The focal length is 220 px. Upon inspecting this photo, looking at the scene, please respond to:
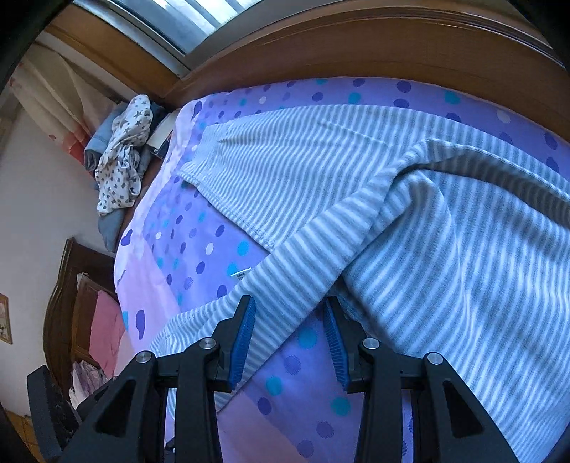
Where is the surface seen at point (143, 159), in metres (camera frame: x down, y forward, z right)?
(-0.247, 0.512, -0.420)

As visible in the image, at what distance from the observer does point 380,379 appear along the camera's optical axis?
0.187 ft

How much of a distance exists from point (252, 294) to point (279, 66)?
275mm

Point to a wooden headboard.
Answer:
[356, 46]

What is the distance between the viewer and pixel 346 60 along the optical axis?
0.166m

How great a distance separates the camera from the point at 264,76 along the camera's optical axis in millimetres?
247

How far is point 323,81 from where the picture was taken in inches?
7.74

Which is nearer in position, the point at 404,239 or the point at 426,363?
the point at 426,363

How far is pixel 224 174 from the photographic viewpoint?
0.765ft

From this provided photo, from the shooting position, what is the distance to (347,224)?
0.113 meters

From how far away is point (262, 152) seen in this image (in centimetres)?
20.4

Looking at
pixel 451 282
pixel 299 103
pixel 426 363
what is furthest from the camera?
pixel 299 103

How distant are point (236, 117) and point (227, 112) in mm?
37

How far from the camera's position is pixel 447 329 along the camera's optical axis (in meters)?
0.079

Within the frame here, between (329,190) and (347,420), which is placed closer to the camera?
(347,420)

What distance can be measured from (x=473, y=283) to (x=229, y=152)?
0.265 m

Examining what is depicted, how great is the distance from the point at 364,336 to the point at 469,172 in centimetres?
11.3

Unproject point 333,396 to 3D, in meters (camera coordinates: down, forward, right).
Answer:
(0.090, 0.105, 0.027)
